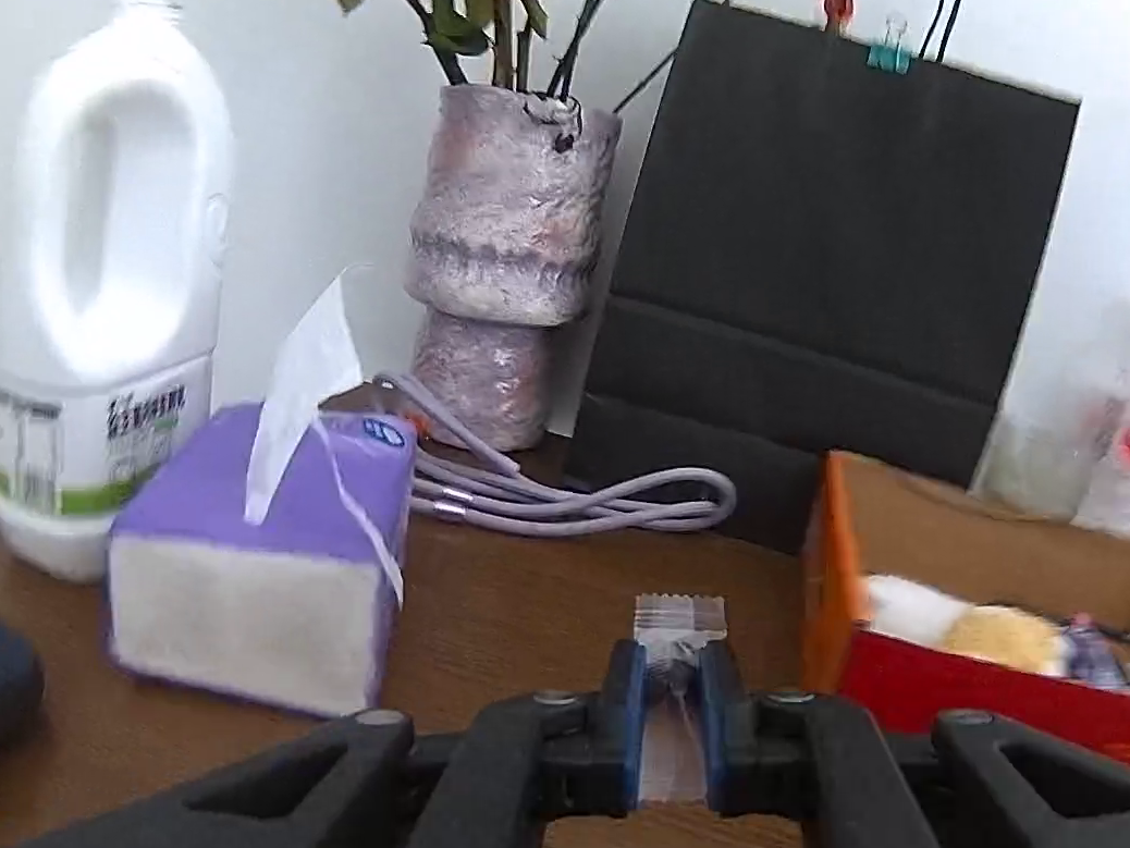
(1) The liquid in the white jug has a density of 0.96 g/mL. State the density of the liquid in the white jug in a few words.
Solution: 0.96 g/mL
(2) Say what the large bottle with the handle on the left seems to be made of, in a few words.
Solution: White plastic
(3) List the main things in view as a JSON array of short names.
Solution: ["white jug", "purple tissue pack", "vase with stems", "grey cord", "black paper bag", "binder clip", "open orange and red box", "small clear wrapper", "gripper"]
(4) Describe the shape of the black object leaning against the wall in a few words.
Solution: Flat and rectangular
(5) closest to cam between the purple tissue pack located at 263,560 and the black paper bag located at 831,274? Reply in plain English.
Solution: I'd say the purple tissue pack.
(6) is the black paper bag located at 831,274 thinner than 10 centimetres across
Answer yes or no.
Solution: No.
